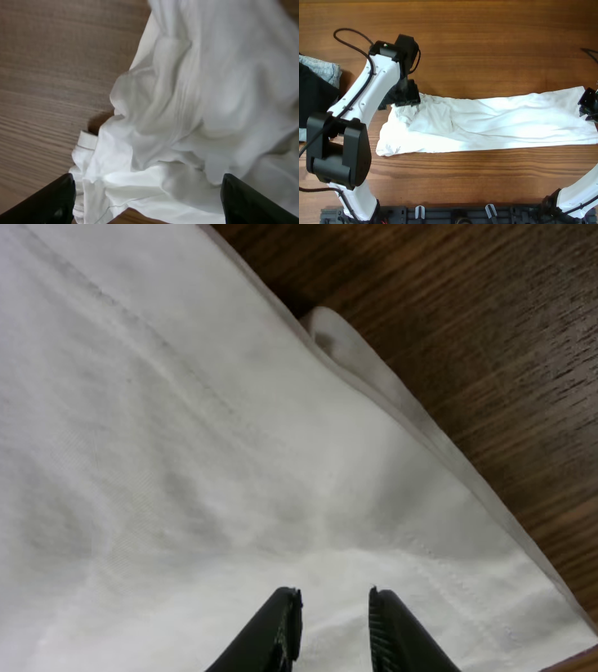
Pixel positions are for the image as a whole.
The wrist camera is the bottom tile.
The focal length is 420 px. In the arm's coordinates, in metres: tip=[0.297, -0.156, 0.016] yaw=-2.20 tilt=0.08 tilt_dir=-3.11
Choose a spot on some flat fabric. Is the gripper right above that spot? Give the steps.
Flat fabric: at (120, 456)
Spot straight below the gripper: (330, 537)
Error right in the image ≈ -0.052 m
Error up in the image ≈ 0.025 m
Image right, in the arm's axes = (cos(yaw), sin(yaw)) = (cos(-2.20), sin(-2.20)) = (-0.589, -0.808)
Image up, in the arm's axes = (-sin(yaw), cos(yaw)) = (0.808, -0.589)
Move = error right · image right + error up · image up = -0.052 · (-0.589, -0.808) + 0.025 · (0.808, -0.589) = (0.051, 0.027) m
Target = tip + move = (0.297, -0.156) + (0.051, 0.027) = (0.348, -0.129) m
Distance to move = √(0.051² + 0.027²) = 0.058 m
Lined up (within 0.02 m)? 0.058 ≥ 0.02, so no
